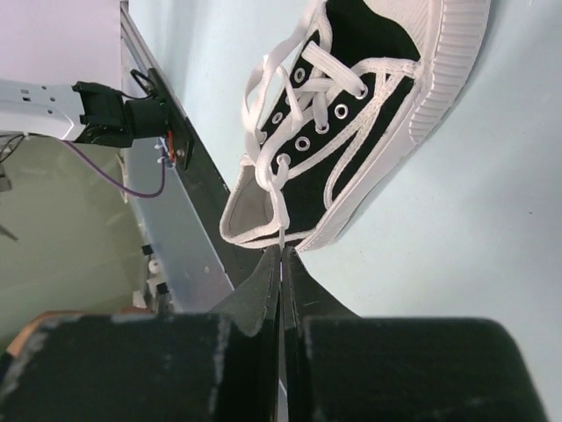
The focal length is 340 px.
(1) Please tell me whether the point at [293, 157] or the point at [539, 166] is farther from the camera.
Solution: Looks like the point at [293, 157].
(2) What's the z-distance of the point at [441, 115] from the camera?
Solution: It's roughly 19.4 cm from the lens.
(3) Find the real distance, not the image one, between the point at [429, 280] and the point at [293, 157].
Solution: Approximately 12.5 cm.
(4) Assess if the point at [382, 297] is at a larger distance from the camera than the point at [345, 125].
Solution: yes
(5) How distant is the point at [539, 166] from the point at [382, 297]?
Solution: Straight line: 14.8 cm.
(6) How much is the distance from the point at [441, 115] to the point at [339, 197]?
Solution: Around 7.8 cm.
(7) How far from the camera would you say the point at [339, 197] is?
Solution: I'd estimate 23.2 cm.
